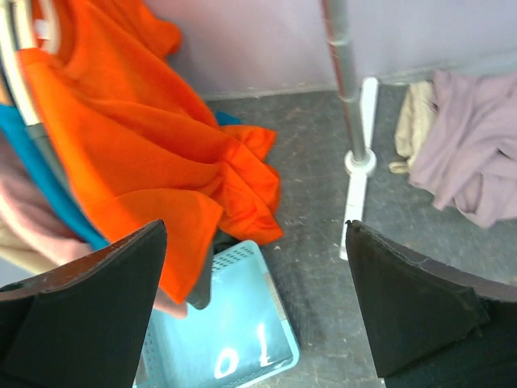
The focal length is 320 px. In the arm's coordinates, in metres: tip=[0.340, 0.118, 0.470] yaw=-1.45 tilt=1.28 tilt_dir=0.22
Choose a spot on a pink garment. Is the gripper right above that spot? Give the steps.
Pink garment: at (26, 210)
Going straight down, the gripper lands at: (339, 294)
Gap right in the image ~ -0.231 m
Gap up in the image ~ 0.051 m
Image right, in the arm's axes = (cos(yaw), sin(yaw)) = (cos(-1.45), sin(-1.45)) = (0.121, -0.993)
Image up, in the arm's axes = (-sin(yaw), cos(yaw)) = (0.993, 0.121)
Move = gap right * image right + gap up * image up = -0.231 * (0.121, -0.993) + 0.051 * (0.993, 0.121) = (0.023, 0.236) m
New position = tip + move = (0.340, 0.118) + (0.023, 0.236) = (0.363, 0.354) m
Length of the move = sqrt(0.023**2 + 0.236**2) = 0.237 m
Lined up (within 0.02 m)? 0.237 >= 0.02, so no
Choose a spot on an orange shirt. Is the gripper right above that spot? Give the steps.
Orange shirt: at (146, 153)
Going straight down, the gripper lands at: (339, 294)
Gap right in the image ~ -0.157 m
Gap up in the image ~ 0.124 m
Image right, in the arm's axes = (cos(yaw), sin(yaw)) = (cos(-1.45), sin(-1.45)) = (0.121, -0.993)
Image up, in the arm's axes = (-sin(yaw), cos(yaw)) = (0.993, 0.121)
Move = gap right * image right + gap up * image up = -0.157 * (0.121, -0.993) + 0.124 * (0.993, 0.121) = (0.104, 0.171) m
New position = tip + move = (0.340, 0.118) + (0.104, 0.171) = (0.444, 0.289) m
Length of the move = sqrt(0.104**2 + 0.171**2) = 0.200 m
Lined up (within 0.02 m)? 0.200 >= 0.02, so no
